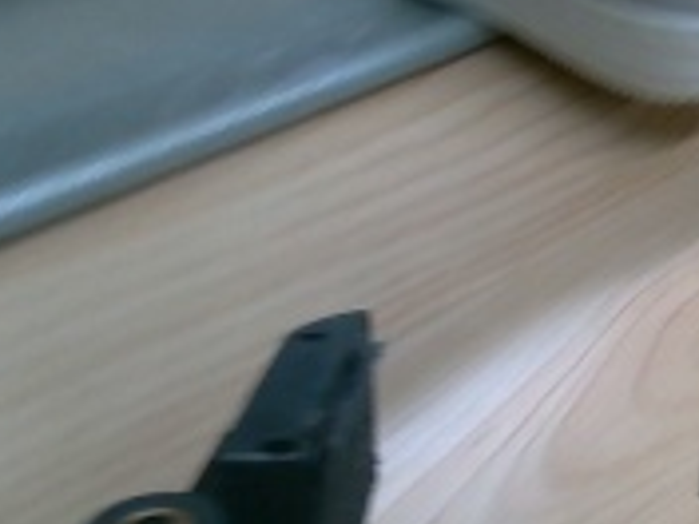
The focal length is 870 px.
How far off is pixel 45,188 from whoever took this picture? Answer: 20.1 centimeters.
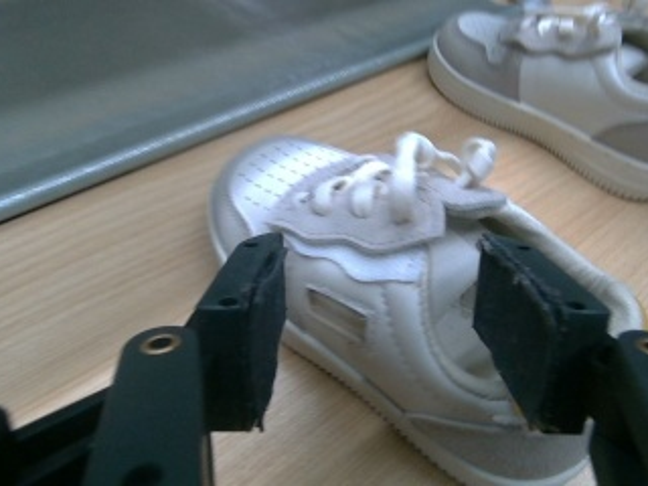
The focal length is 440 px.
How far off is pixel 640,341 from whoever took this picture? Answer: 6.5 centimeters.
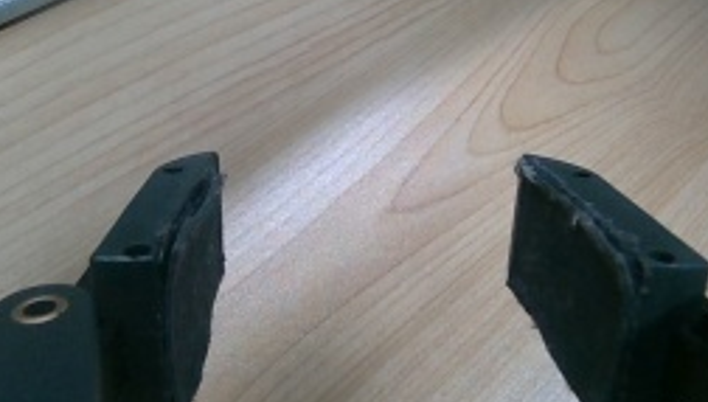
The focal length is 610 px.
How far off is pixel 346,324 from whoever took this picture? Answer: 14.4 centimeters.
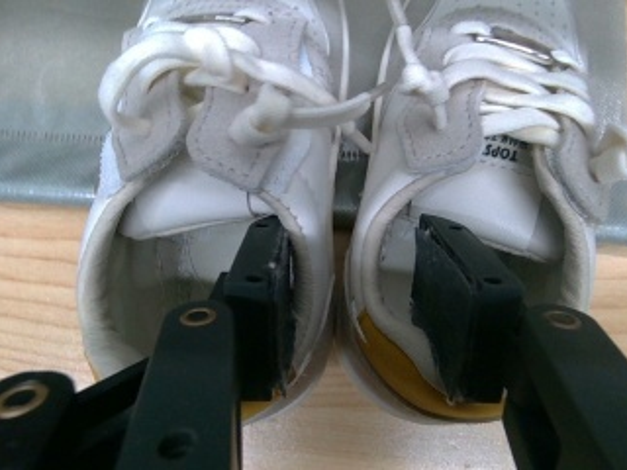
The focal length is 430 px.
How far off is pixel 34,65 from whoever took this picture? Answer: 17.4 centimeters.
